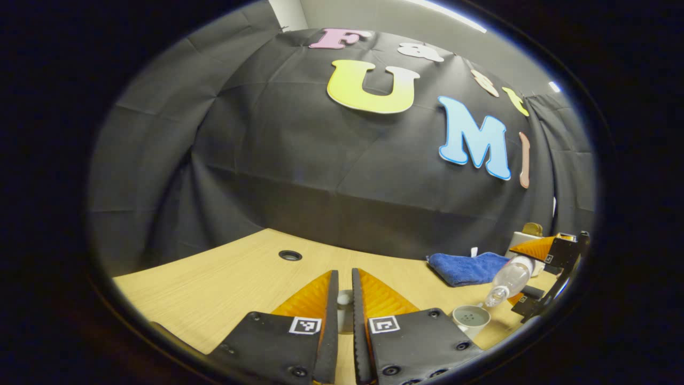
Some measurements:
1. Looking at this photo, what's the depth of the small lid located at 344,300 (millimetres)?
96mm
2. Looking at this photo, what's the depth of the spot at pixel 368,138 (millimetres)?
504mm
3. Looking at this photo, what's the depth of the spot at pixel 358,209 (millimetres)?
512mm
4. Looking at this photo, what's the depth of the spot at pixel 374,122 (millimetres)?
502mm
5. Looking at this photo, what's the depth of the spot at pixel 222,88 (millimetres)?
490mm
6. Looking at this photo, what's the depth of the spot at pixel 265,292 (millimetres)?
216mm
7. How far is the spot at pixel 288,86 from where the picture was taken (millimetres)?
498mm
8. Checking: how far is the spot at pixel 378,80 from my camera right now (millimetres)?
505mm
